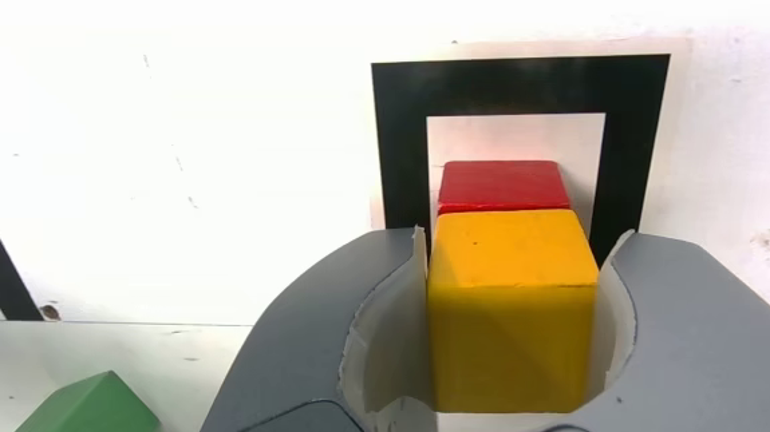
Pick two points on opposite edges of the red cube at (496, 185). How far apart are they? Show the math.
Real size ≈ 3.8 cm
Edge pixels: (441, 188), (563, 183)
Size in pixels = sqrt((563 - 441)^2 + (188 - 183)^2) = 122 px
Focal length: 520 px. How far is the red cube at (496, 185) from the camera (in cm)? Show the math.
Depth = focal length * real size / size in pixels = 520 * 3.8 / 122 = 16.2 cm
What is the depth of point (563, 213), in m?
0.142
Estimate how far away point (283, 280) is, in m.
0.225
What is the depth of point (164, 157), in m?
0.199
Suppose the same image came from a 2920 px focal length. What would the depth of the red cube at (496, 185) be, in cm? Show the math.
Depth = focal length * real size / size in pixels = 2920 * 3.8 / 122 = 91.0 cm
